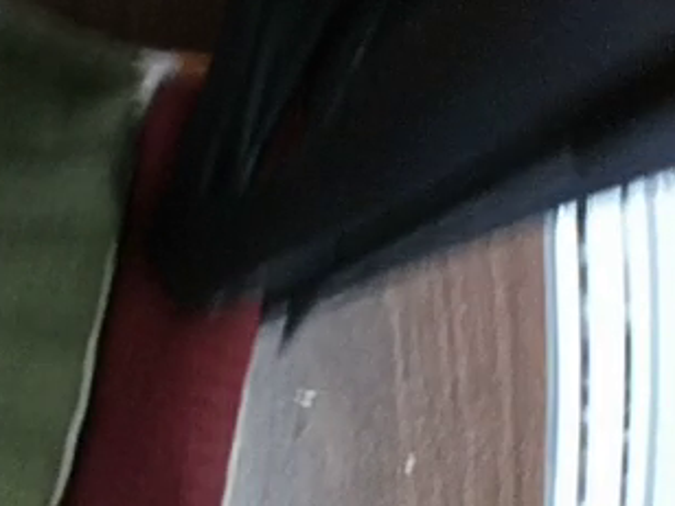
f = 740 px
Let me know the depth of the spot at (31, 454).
The camera is 3.5 in from the spot at (31, 454).
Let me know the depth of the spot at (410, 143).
The camera is 3.0 in from the spot at (410, 143).
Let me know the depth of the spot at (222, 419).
The camera is 3.9 in from the spot at (222, 419).
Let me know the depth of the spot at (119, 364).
The camera is 3.8 in from the spot at (119, 364).
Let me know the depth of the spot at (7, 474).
The camera is 3.4 in from the spot at (7, 474).
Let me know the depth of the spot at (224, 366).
The camera is 3.9 in from the spot at (224, 366).
